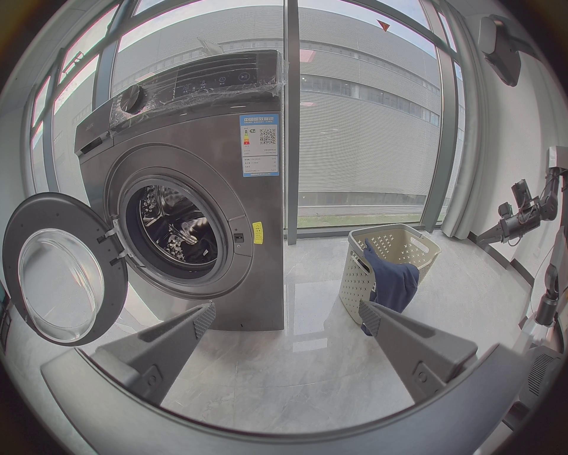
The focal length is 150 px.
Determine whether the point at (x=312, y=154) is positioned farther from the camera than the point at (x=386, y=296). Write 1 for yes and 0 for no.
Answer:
1
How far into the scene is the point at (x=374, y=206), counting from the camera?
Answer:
123.9 cm.
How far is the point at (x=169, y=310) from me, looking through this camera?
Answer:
47.7 cm.
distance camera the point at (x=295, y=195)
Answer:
96.2 cm.
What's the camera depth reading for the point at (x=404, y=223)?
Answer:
136.1 cm.
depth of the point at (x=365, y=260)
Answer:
46.4 cm.
